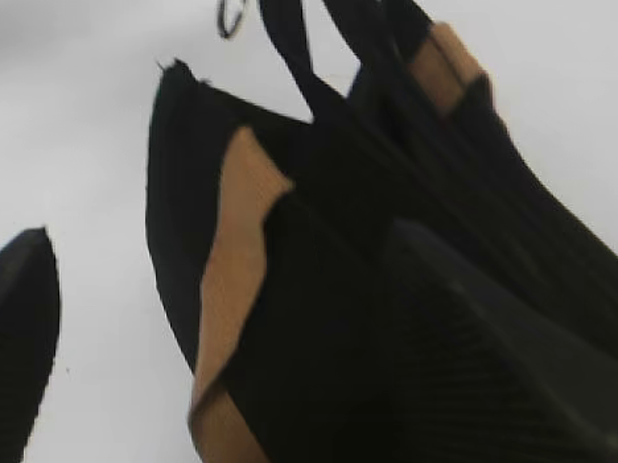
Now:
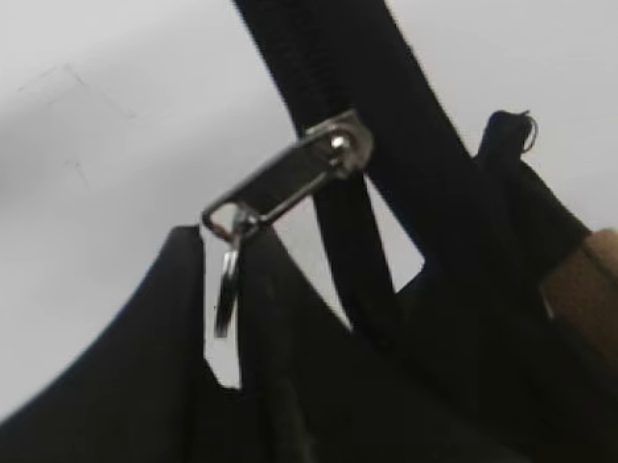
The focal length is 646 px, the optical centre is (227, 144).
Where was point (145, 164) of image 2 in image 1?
[143, 35]
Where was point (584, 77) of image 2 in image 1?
[507, 12]
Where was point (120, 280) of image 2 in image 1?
[112, 119]
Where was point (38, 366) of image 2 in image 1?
[39, 173]
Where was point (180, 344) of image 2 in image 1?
on the gripper
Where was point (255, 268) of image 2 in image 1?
on the gripper
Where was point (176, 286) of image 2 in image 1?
on the gripper
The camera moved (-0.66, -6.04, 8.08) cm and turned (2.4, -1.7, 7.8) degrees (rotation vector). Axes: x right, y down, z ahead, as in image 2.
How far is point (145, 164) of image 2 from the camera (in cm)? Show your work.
In image 1: (143, 35)
Lens distortion: small
Corrected for the turn = (143, 35) rotated by (-2.4, 1.7, -7.8) degrees = (151, 74)
Shift in y = 74 - 164 = -90 px
Pixels from centre = 74 - 144 = -70 px
Depth = (focal length * move down - pixels from centre * move ahead) / shift = (646 * (-6.04) - (-70) * 8.08) / (-90) = (-3901.84 - (-565.6)) / (-90) = -3336.24 / (-90) = 37.1 cm
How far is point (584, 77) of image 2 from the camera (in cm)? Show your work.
In image 1: (507, 12)
Lens distortion: small
Corrected for the turn = (507, 12) rotated by (-2.4, 1.7, -7.8) degrees = (509, 0)
Shift in y = 0 - 77 = -77 px
Pixels from centre = 0 - 144 = -144 px
Depth = (focal length * move down - pixels from centre * move ahead) / shift = (646 * (-6.04) - (-144) * 8.08) / (-77) = (-3901.84 - (-1163.52)) / (-77) = -2738.32 / (-77) = 35.6 cm
